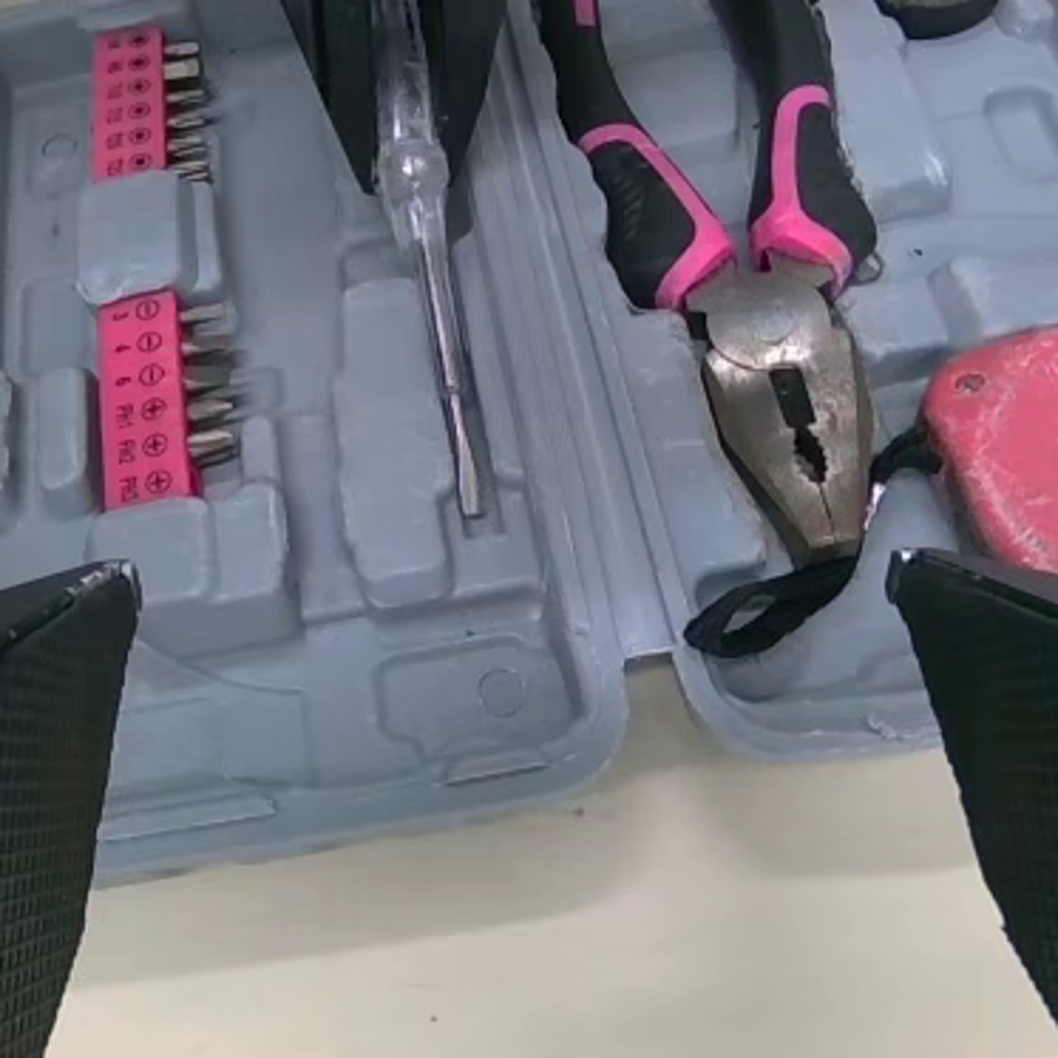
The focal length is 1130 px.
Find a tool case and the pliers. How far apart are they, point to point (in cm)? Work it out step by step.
Tool case: pixel (361, 659), depth ≈ 19.2 cm
Pliers: pixel (778, 355), depth ≈ 19.7 cm
Difference across the image ≈ 9.0 cm
Depth difference = 19.7 - 19.2 = 0.5 cm
Distance = sqrt(difference across the image^2 + depth difference^2) = sqrt(9.0^2 + 0.5^2) = 9.0 cm
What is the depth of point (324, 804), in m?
0.170
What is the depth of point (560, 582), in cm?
18.0
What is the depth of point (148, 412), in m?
0.206
